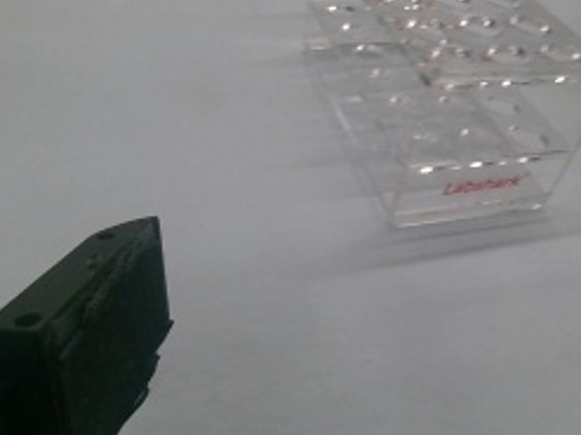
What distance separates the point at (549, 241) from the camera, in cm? The camera is 21.8 centimetres from the point at (549, 241).
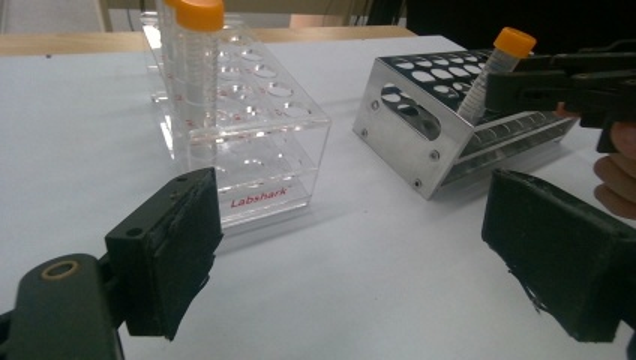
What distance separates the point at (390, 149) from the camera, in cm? The camera is 28.0 centimetres from the point at (390, 149).
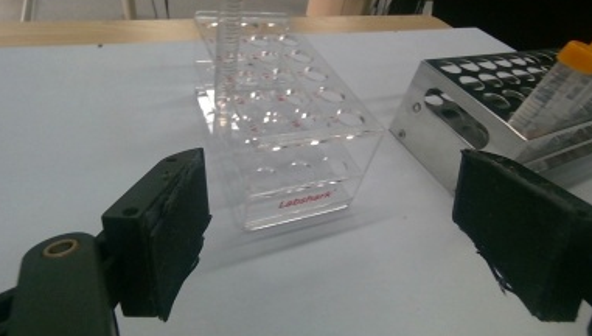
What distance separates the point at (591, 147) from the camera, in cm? The camera is 31.8 centimetres from the point at (591, 147).
